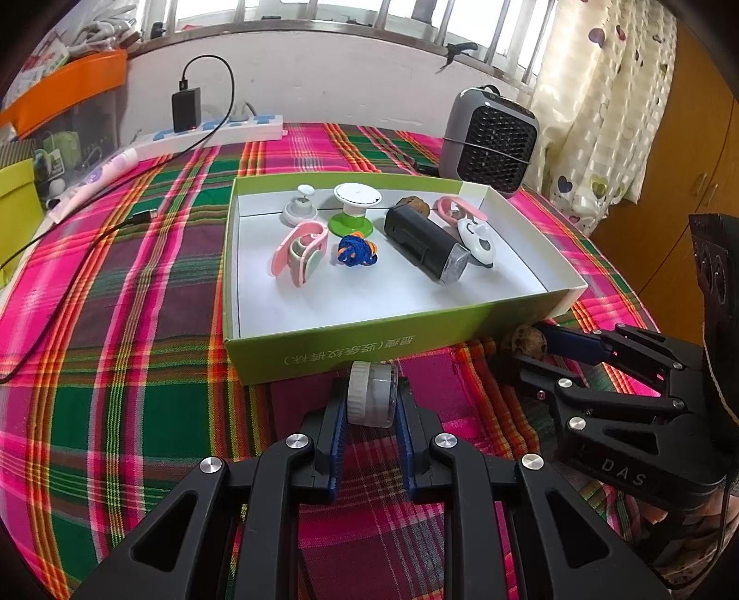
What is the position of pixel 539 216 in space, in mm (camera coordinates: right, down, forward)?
(240, -138, 335)

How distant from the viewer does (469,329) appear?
0.475 feet

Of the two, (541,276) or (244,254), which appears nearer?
(244,254)

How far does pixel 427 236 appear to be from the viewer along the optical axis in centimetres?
17.9

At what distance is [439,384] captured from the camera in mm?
140

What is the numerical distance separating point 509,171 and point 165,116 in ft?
2.000

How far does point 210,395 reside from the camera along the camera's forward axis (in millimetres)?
113

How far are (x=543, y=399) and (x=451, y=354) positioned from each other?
2.26 inches

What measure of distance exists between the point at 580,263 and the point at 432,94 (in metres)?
0.486

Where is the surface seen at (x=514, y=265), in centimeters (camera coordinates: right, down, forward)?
(12.8, -4.3, 22.5)

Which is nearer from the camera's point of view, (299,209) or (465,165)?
(299,209)

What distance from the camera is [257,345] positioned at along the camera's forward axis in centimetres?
9.7

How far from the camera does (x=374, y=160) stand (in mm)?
326

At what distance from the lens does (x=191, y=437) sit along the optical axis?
0.098 meters

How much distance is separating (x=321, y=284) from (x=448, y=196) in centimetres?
15.4

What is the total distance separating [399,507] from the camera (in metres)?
0.098

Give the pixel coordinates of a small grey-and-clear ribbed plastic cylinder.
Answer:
(373,394)

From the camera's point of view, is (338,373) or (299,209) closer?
(338,373)
